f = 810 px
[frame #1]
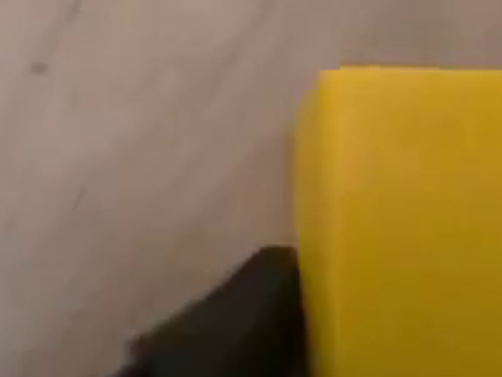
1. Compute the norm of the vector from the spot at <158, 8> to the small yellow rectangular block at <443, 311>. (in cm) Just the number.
4.7
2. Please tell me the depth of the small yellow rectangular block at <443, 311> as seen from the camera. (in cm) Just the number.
8.1
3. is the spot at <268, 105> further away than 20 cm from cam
no
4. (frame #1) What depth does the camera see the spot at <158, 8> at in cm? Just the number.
9.5
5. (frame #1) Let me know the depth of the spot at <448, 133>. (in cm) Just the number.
8.3
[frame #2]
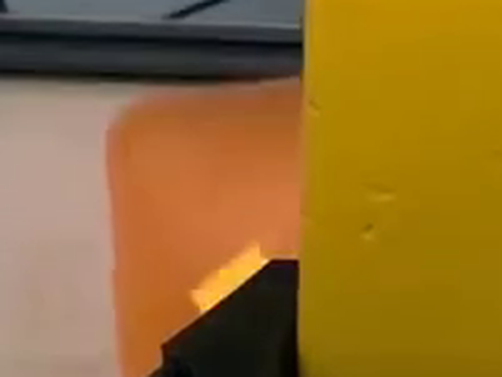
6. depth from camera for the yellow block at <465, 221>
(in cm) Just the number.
6.9
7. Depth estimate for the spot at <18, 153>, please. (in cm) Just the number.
34.1
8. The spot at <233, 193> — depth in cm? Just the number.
32.1
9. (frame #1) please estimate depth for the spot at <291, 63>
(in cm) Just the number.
9.7
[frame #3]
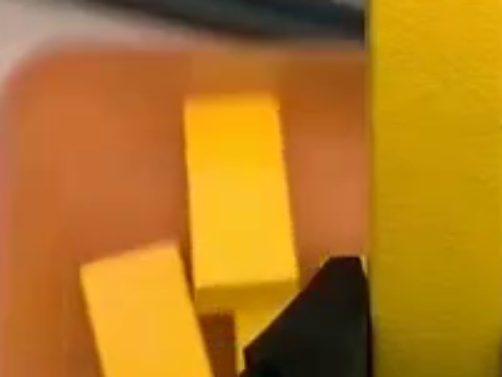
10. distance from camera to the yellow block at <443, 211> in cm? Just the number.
8.3
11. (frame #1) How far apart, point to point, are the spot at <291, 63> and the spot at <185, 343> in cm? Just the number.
3.6
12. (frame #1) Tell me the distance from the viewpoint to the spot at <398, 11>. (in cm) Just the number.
9.8
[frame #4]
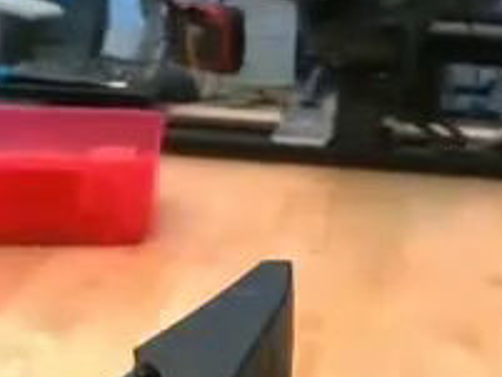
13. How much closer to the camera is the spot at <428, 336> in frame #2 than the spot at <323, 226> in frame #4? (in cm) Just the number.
60.3
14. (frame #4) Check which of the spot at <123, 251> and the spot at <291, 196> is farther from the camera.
spot at <291, 196>
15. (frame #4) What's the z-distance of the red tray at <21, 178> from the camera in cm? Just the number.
60.4
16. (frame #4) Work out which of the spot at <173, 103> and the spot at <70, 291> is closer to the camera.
spot at <70, 291>
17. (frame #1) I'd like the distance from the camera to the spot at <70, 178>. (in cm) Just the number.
9.2
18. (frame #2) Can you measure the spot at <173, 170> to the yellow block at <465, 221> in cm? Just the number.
26.5
